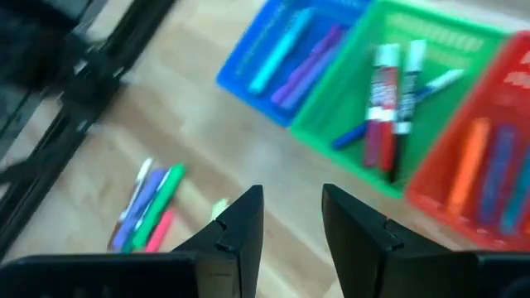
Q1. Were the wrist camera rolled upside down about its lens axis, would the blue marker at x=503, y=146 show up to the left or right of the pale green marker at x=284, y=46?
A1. left

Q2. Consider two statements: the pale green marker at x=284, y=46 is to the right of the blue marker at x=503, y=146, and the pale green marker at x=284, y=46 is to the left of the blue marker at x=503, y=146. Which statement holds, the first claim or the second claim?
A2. the second claim

